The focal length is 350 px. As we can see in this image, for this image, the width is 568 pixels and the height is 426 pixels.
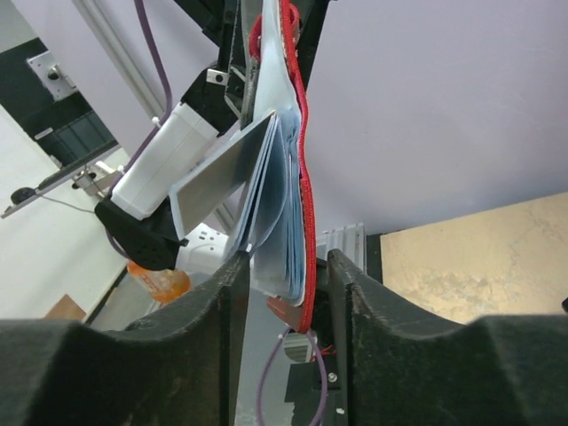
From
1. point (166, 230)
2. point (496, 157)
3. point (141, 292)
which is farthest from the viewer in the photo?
point (141, 292)

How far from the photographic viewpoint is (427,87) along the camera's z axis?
2.020 feet

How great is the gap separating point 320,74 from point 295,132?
55.3 cm

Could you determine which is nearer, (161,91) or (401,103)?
(401,103)

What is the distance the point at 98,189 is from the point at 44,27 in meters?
0.49

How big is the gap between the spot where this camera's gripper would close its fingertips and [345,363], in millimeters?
60

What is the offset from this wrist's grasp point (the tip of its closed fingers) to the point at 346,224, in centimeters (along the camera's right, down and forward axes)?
(13.6, -0.1, 68.4)

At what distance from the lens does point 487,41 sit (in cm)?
55.9

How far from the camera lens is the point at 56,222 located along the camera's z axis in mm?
2644

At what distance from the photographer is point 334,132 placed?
698 mm

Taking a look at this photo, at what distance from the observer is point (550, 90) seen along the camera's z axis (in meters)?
0.58

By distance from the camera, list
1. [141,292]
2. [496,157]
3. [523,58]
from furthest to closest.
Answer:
[141,292]
[496,157]
[523,58]

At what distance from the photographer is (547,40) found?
54.4cm

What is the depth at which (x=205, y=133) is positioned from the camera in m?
0.38

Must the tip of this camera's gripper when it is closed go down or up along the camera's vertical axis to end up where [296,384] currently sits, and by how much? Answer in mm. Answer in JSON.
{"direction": "down", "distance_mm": 256}

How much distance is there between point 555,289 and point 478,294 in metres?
0.10

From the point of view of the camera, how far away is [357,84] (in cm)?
63.5

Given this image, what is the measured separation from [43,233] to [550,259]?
2.99 metres

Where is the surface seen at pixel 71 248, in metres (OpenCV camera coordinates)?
(-1.717, 0.238, 2.711)

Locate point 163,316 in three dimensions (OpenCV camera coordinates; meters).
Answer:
(-0.029, 0.023, 0.079)

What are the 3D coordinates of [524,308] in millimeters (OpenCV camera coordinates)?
(345, 133, 507)

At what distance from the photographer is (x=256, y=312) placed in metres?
0.74

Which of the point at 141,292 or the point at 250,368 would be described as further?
the point at 141,292

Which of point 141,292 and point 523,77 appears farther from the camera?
point 141,292

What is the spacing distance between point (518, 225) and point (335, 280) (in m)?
0.65

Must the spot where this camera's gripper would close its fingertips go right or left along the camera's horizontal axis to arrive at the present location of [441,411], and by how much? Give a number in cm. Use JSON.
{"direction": "right", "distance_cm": 2.1}

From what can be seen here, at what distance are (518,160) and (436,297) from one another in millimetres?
319
